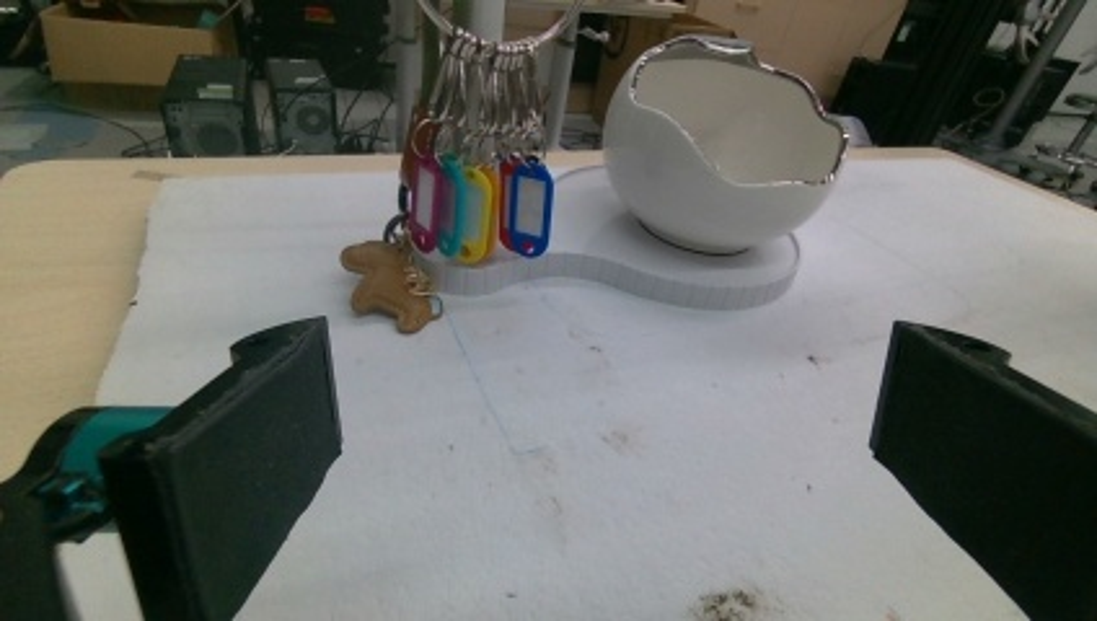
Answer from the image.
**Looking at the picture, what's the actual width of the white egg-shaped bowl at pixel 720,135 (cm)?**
The white egg-shaped bowl at pixel 720,135: about 12.6 centimeters.

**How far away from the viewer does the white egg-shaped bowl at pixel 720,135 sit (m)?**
Approximately 0.374 meters.

